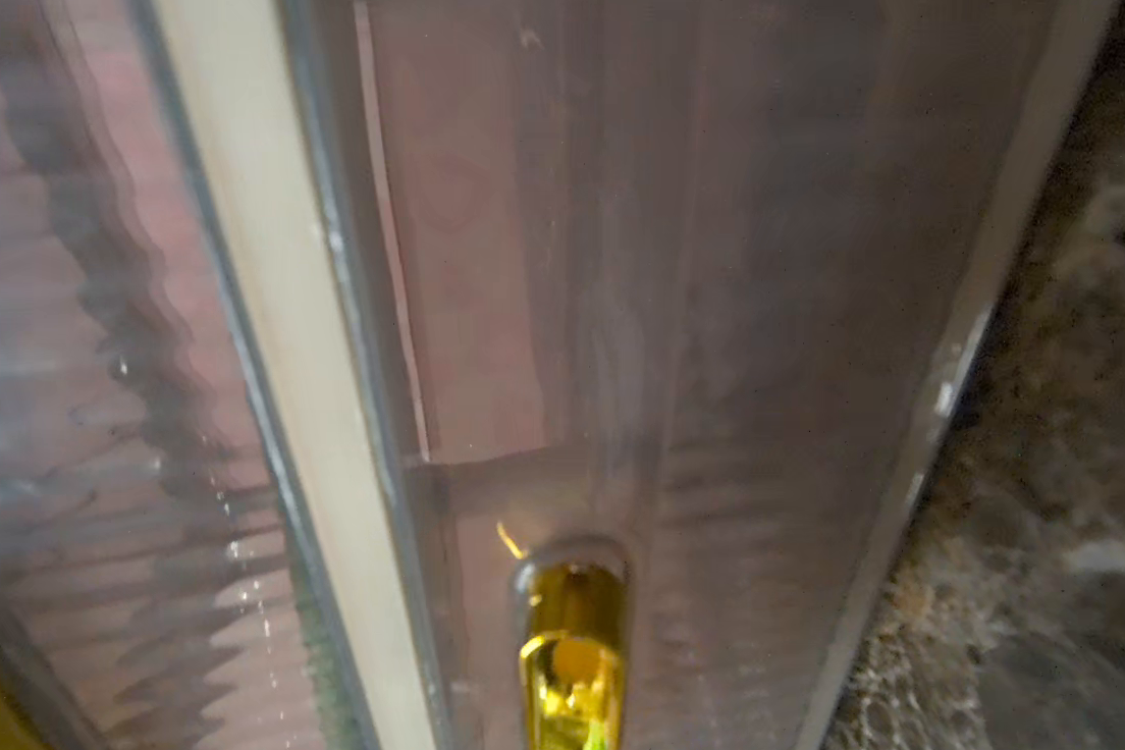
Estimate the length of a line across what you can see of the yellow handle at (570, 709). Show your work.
Physical size ~ 1.2 cm
Edges: (525, 709), (622, 709)
Size in the image = 622 - 525 = 97 px
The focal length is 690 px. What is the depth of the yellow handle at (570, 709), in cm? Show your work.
Distance from the camera = focal length * physical size / size in the image = 690 * 1.2 / 97 = 8.5 cm
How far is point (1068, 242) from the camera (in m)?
0.079
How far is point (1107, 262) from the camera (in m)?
0.075
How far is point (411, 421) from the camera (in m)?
0.069
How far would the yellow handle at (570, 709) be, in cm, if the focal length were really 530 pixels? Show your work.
Distance from the camera = focal length * physical size / size in the image = 530 * 1.2 / 97 = 6.6 cm
